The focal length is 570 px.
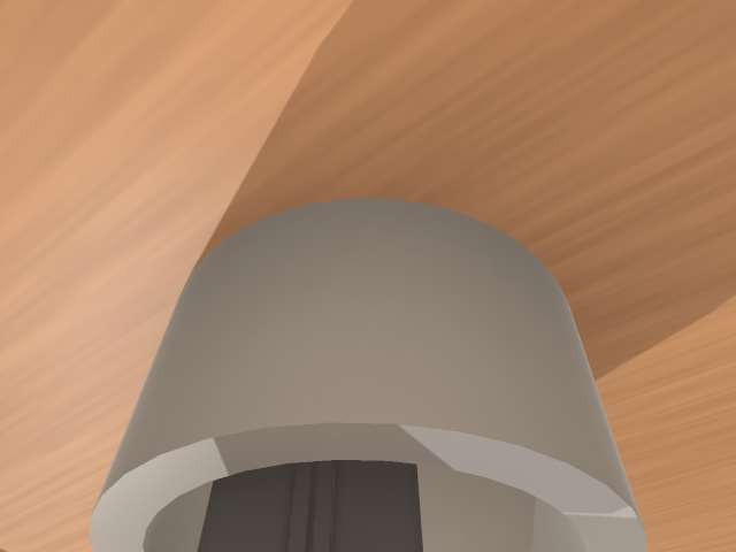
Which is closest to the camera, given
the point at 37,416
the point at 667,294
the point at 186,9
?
the point at 186,9

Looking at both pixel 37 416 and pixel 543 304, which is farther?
pixel 37 416

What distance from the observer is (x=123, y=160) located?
10.0 cm

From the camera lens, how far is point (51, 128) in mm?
96

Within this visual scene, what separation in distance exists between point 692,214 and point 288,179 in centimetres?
7.5

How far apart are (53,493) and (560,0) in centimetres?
19.9

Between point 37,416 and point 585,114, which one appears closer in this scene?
point 585,114

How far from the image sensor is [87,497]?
0.606ft

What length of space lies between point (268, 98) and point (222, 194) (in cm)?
2.2

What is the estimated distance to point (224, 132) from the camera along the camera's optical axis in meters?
0.096

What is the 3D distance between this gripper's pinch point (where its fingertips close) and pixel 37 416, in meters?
0.096

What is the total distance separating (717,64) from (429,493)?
0.113m

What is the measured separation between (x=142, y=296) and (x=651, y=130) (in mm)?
104

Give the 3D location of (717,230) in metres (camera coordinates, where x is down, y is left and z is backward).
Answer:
(-0.009, -0.066, -0.107)

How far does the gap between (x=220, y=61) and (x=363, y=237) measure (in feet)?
0.117

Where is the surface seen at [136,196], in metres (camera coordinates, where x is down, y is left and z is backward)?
(-0.015, 0.043, -0.105)

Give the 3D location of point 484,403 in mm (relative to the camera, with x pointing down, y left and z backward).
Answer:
(16, -15, -73)

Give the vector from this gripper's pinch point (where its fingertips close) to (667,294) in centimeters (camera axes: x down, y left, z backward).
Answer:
(-2.4, -7.0, -1.2)

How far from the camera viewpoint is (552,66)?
3.42 inches

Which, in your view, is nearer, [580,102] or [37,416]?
[580,102]

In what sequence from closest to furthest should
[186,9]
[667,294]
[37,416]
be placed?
[186,9] → [667,294] → [37,416]

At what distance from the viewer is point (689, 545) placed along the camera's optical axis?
0.641 ft

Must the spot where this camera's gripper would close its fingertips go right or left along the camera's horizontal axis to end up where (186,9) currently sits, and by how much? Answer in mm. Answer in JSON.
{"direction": "left", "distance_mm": 19}

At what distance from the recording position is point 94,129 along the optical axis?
0.096m

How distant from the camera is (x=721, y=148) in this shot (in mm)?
95

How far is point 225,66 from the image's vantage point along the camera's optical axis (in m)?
0.088
